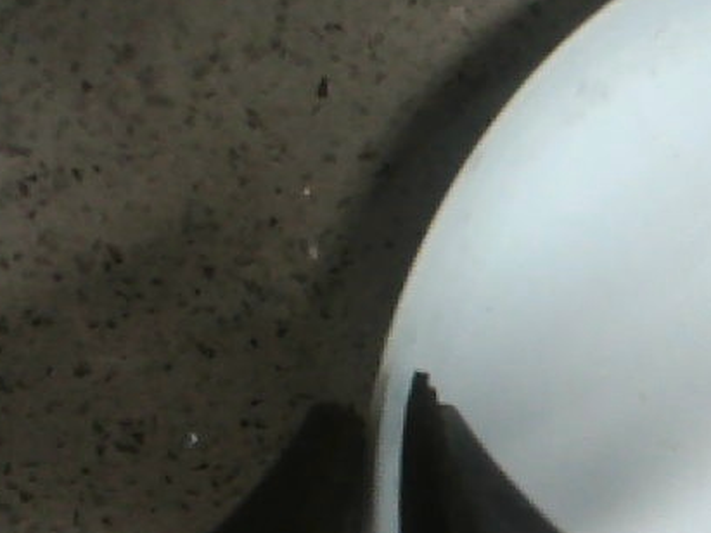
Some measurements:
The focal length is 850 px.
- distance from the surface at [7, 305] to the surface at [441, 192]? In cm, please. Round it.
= 8
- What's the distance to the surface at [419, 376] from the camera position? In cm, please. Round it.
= 15
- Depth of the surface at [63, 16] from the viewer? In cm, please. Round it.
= 14
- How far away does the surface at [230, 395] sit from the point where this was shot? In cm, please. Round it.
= 15
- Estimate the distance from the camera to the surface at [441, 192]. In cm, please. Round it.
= 15
